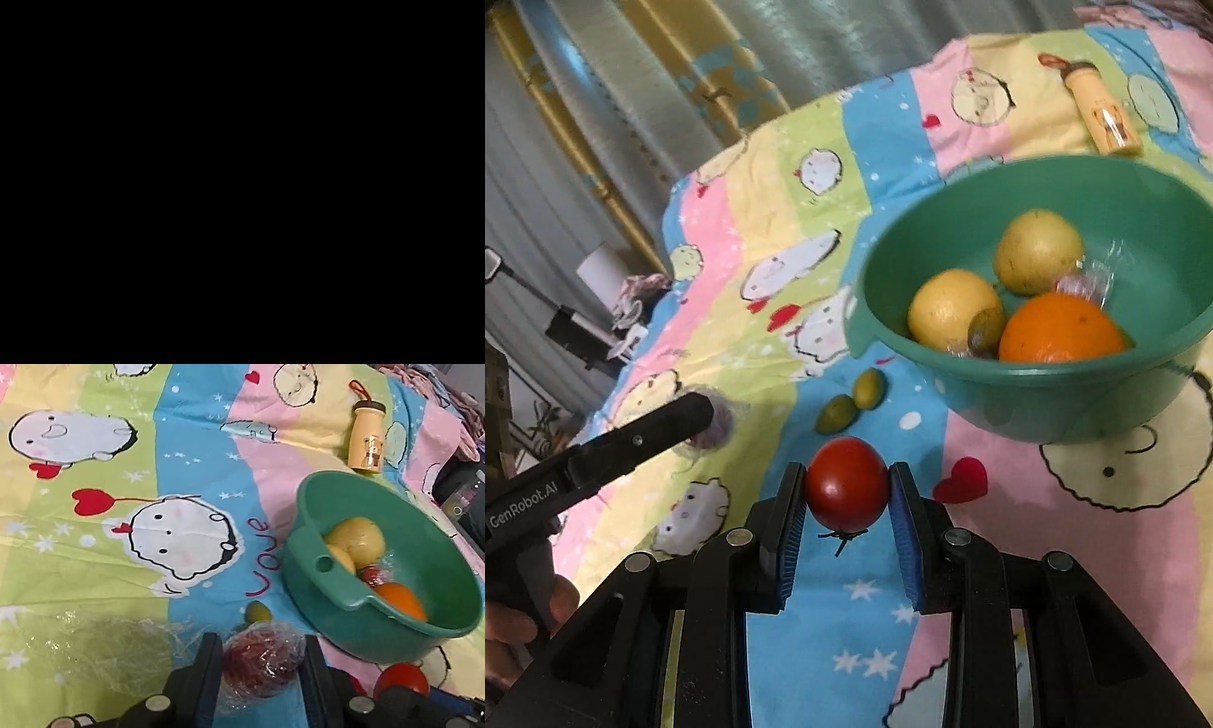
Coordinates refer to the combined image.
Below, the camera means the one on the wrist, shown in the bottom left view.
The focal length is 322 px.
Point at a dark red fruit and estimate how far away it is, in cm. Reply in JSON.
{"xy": [260, 661], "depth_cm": 11.4}
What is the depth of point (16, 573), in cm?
17.6
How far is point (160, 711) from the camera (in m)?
0.073
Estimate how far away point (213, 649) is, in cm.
10.7
